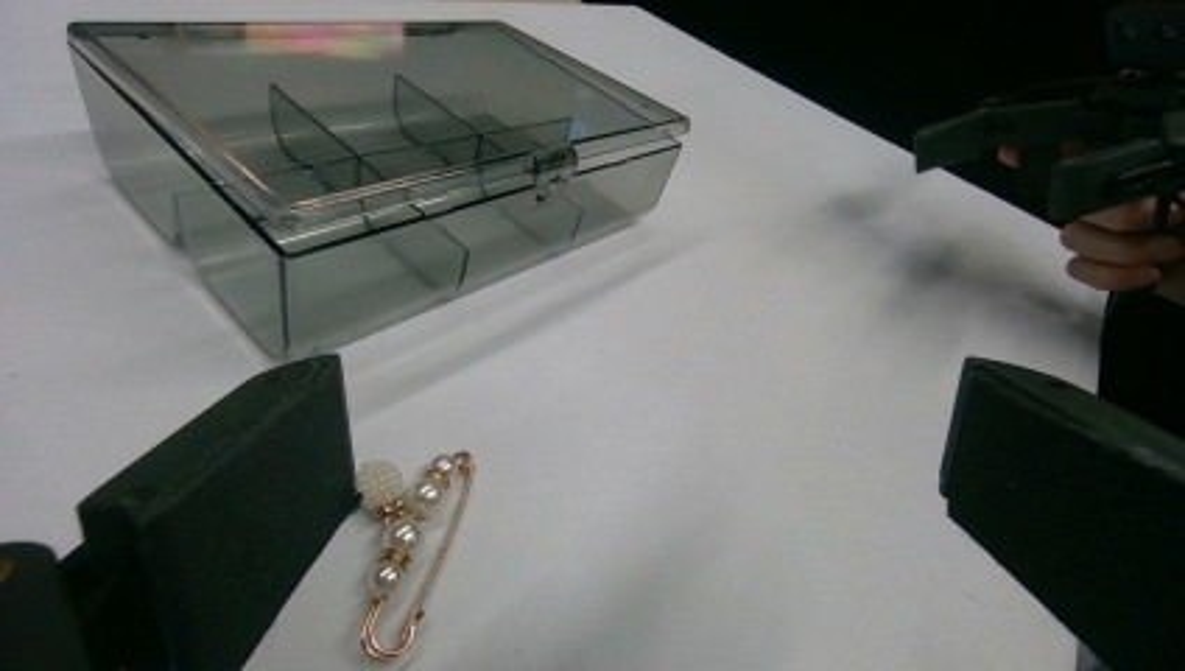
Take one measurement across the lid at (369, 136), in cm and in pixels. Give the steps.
True size ≈ 17.7 cm
Opposite edges: (169, 136), (672, 136)
Apparent size = 672 - 169 = 503 px
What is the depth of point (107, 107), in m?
0.18
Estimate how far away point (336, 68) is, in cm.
25.2
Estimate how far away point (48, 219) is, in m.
0.19
